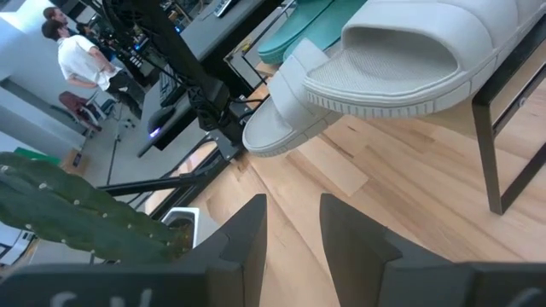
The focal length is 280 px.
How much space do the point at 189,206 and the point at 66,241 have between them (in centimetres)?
40.4

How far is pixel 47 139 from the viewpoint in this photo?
17.592ft

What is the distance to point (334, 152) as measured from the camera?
0.486 meters

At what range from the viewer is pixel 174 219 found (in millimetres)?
421

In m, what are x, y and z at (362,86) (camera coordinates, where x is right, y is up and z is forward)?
(0.066, 0.050, 0.200)

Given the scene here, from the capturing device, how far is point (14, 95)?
4.980 meters

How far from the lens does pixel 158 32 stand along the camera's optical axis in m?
0.466

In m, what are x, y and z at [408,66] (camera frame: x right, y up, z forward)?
(0.093, 0.061, 0.188)

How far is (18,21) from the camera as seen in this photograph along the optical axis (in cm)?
447.5

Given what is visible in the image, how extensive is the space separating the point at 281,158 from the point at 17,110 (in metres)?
6.488

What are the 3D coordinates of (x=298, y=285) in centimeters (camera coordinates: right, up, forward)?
(3.7, -18.1, 38.4)

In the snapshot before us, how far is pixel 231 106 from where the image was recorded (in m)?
0.730

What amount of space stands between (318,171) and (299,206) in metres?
0.070

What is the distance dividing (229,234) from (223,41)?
86.7cm

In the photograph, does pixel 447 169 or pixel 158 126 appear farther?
pixel 158 126

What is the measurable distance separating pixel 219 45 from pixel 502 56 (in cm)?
78.5

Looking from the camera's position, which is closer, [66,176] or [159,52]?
[66,176]

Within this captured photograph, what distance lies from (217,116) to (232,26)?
14.77 inches

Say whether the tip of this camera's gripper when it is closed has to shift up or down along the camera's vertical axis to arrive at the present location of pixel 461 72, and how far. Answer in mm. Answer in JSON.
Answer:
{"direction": "up", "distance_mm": 68}

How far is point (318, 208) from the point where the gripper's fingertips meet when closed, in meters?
0.342

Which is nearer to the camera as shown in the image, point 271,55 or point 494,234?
point 494,234

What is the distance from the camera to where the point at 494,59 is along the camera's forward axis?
0.564ft

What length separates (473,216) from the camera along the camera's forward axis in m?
0.303

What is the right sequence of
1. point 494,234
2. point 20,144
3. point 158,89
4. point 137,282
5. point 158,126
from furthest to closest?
1. point 20,144
2. point 158,89
3. point 158,126
4. point 494,234
5. point 137,282

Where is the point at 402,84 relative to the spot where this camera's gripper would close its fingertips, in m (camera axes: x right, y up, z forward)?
(0.076, 0.065, 0.073)

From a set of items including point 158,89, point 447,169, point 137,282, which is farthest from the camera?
point 158,89

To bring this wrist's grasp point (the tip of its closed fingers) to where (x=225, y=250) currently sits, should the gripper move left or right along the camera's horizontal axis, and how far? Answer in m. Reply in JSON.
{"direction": "left", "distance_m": 0.021}
